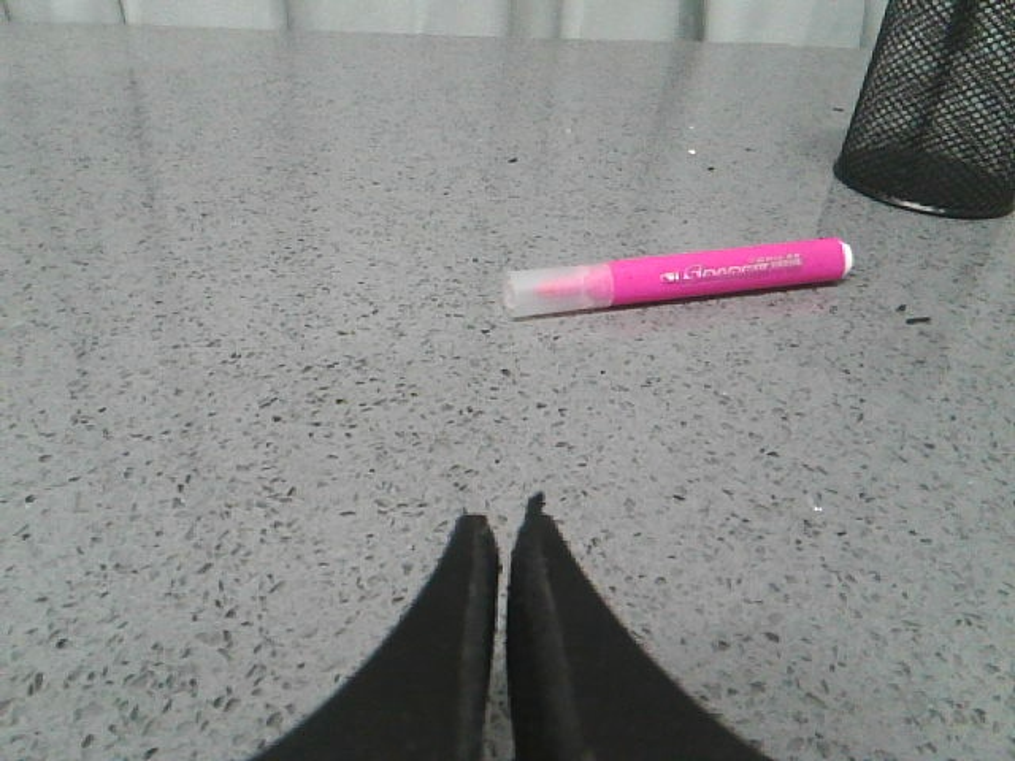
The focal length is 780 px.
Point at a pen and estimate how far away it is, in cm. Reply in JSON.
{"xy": [682, 278], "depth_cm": 26.7}
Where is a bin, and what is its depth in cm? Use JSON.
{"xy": [936, 111], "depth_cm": 33.3}
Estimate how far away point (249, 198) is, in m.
0.319
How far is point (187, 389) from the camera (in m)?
0.217
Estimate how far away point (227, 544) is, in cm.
17.3
